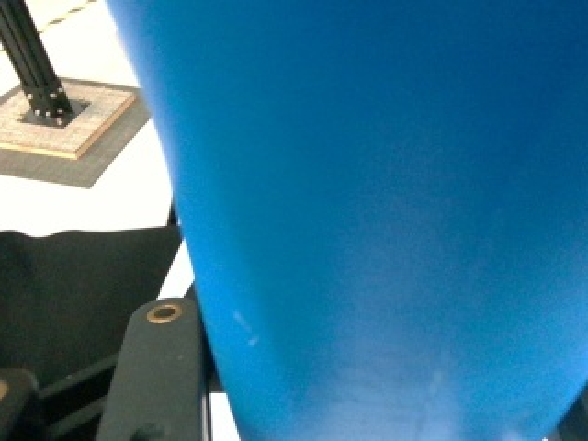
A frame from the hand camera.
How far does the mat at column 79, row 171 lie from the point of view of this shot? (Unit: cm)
~129.3 centimeters.

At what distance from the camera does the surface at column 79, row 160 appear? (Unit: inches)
~52.5 inches.

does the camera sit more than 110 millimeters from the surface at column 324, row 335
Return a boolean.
False

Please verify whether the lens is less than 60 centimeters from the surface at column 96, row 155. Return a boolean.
False

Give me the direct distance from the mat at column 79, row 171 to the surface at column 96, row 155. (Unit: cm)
~9.5 centimeters.

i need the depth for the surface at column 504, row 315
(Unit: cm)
~5.1 centimeters.

